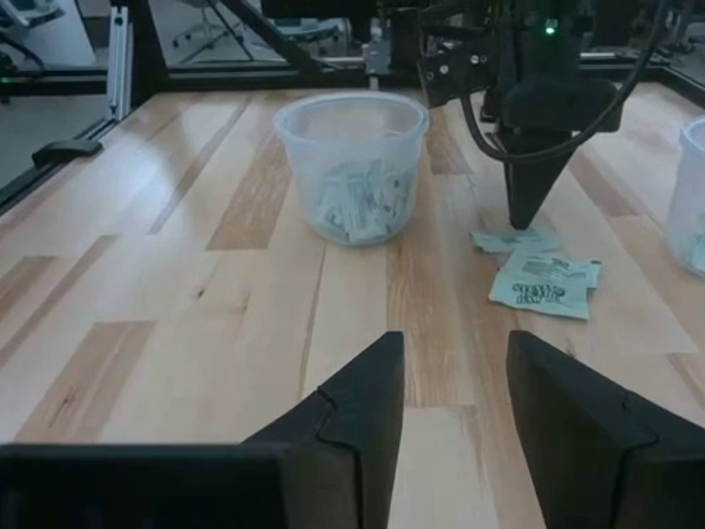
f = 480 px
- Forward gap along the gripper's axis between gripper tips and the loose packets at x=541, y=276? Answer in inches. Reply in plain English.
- Around 7.9 in to go.
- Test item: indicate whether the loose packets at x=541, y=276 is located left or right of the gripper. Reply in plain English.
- For the loose packets at x=541, y=276, it's right.
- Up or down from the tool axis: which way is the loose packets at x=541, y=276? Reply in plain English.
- It's down in the gripper's frame.
